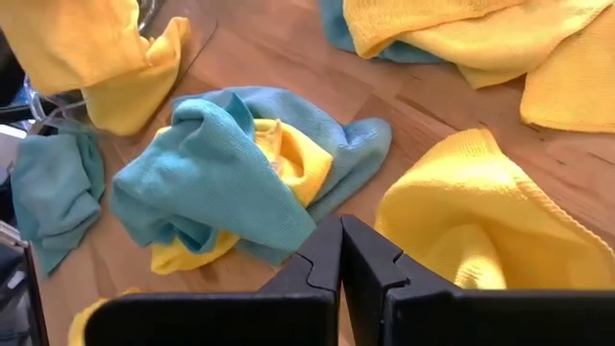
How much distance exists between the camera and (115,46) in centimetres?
37.9

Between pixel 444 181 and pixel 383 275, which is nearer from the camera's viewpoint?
pixel 383 275

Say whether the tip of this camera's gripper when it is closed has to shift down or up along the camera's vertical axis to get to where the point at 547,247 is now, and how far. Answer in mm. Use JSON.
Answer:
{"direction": "down", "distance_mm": 21}

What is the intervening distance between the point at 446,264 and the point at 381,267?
15.4cm

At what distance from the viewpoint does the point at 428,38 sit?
23.3 centimetres

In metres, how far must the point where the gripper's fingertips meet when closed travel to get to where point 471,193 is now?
0.094

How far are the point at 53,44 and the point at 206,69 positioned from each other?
6.57 inches

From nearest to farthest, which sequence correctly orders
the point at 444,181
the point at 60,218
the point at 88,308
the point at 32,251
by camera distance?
the point at 444,181 < the point at 88,308 < the point at 60,218 < the point at 32,251

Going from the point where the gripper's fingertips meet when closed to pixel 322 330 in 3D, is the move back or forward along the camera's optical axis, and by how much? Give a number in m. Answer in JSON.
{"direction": "back", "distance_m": 0.073}

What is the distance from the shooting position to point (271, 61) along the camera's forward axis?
0.365 meters

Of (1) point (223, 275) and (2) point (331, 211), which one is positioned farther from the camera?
(1) point (223, 275)

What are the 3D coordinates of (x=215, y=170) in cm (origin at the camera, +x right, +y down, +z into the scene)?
(-7.2, -0.2, 23.0)

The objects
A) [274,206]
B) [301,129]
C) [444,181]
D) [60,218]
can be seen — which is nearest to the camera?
[444,181]

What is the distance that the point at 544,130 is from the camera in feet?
0.689

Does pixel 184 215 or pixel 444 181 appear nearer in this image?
pixel 444 181

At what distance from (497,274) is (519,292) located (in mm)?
142

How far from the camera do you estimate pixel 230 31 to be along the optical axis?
1.392ft

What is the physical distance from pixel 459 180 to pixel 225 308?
0.166 meters

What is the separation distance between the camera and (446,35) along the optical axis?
229mm

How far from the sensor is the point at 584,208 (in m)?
0.188

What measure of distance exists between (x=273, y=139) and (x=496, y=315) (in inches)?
9.40

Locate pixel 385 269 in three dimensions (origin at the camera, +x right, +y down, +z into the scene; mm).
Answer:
(15, 21, 67)

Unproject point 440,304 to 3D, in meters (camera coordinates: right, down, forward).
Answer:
(0.016, 0.017, 0.040)

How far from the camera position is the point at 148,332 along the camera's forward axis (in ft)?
0.117

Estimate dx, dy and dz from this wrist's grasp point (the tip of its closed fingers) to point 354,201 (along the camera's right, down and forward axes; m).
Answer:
(0.023, 0.005, 0.152)

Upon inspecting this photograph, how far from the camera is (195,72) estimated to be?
1.429 ft
